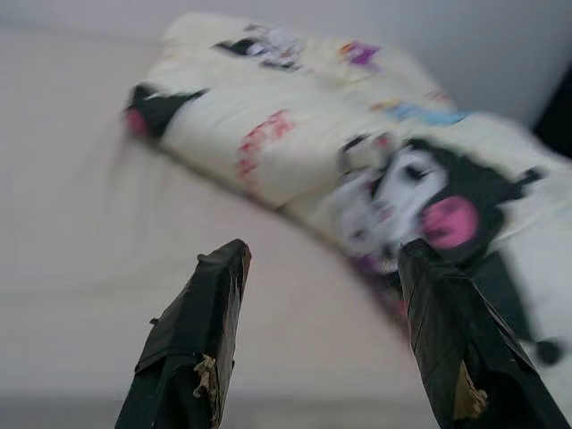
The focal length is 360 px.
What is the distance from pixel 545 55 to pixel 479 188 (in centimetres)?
89.5

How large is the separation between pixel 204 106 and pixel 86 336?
0.884ft

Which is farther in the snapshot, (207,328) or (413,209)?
(413,209)

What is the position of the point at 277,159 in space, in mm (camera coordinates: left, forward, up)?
(9, 366, 52)

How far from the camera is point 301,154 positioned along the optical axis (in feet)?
1.16

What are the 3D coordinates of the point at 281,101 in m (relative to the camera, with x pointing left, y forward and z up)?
(0.006, 0.415, 0.125)

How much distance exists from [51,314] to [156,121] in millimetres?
254

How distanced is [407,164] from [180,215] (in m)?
0.24

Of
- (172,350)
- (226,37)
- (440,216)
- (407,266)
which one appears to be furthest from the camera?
(226,37)

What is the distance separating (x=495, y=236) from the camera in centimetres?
27.0

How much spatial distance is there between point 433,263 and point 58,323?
0.953 ft

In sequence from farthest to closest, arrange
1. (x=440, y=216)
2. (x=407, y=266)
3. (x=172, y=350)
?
1. (x=440, y=216)
2. (x=407, y=266)
3. (x=172, y=350)

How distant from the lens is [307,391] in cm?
26.8

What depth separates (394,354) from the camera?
0.975ft

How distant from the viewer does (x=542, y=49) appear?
919 millimetres

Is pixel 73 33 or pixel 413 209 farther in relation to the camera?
pixel 73 33

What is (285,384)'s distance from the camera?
0.877 feet

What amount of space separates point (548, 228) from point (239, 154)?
284 millimetres

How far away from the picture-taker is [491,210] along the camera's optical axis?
0.28m

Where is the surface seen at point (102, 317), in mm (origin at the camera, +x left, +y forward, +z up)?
(145, 286, -84)

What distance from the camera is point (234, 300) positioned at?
8.7cm

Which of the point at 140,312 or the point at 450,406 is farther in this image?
the point at 140,312

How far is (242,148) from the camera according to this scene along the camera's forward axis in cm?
38.8
